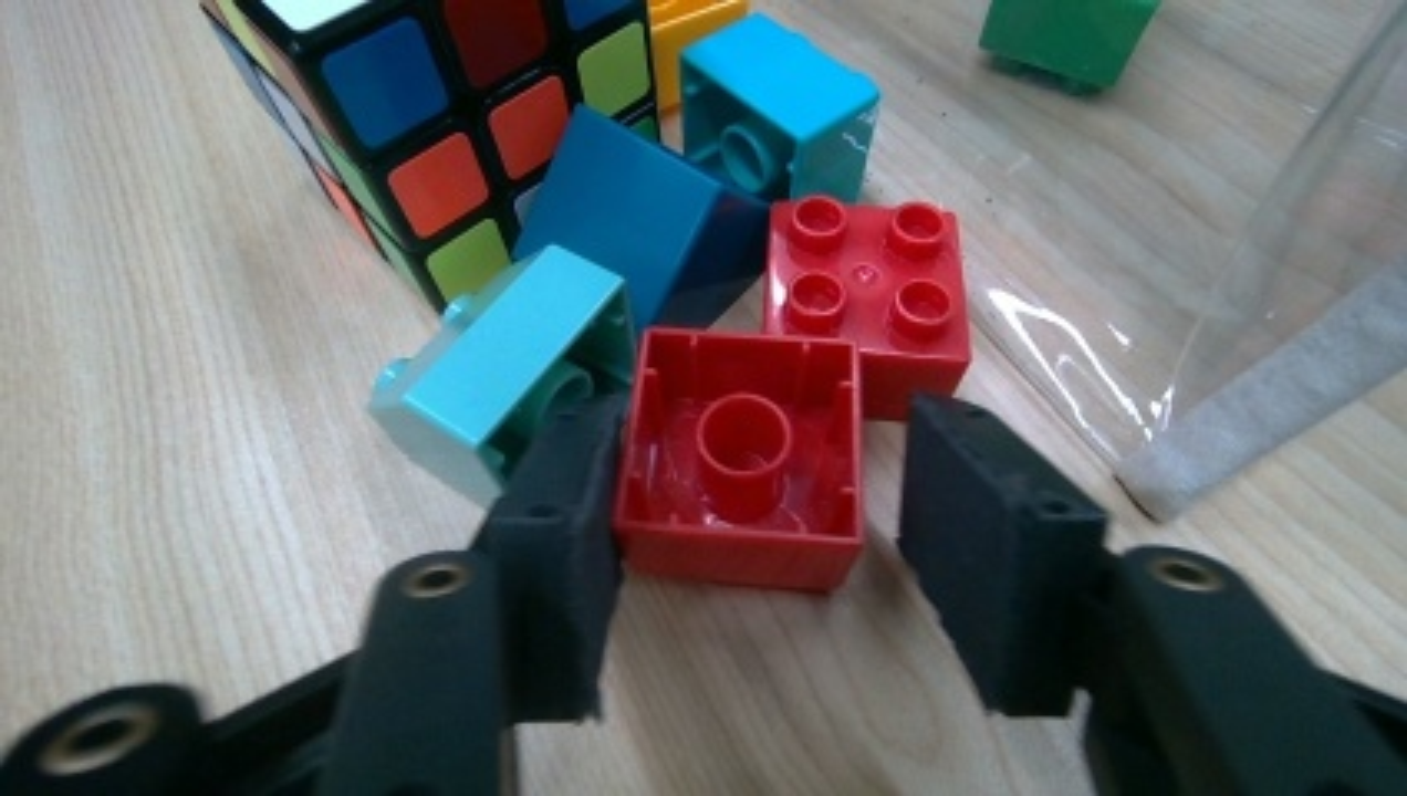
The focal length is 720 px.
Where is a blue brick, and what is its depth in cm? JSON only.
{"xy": [778, 104], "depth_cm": 11.9}
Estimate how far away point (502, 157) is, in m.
0.119
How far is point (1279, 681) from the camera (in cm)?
5.0
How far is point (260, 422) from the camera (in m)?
0.126
